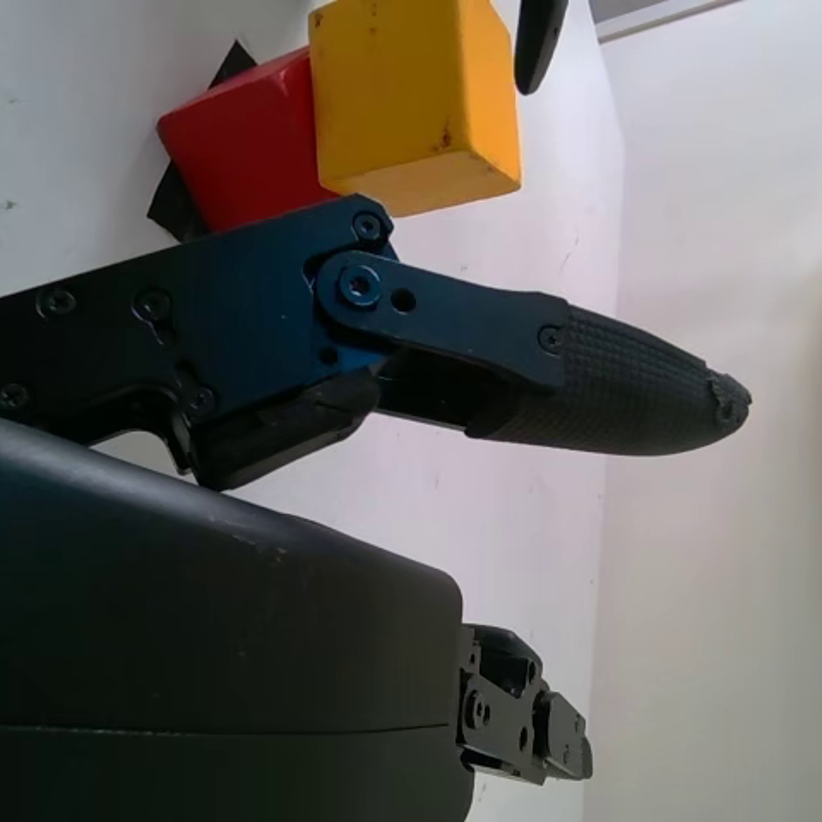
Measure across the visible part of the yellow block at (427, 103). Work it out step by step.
Real size ≈ 5.7 cm
Edge pixels: (316, 111), (514, 97)
Size in pixels = √((514 − 316)² + (111 − 97)²) = 198 px
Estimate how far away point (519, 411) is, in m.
0.10
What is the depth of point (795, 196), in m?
0.84
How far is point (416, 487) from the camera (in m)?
0.33
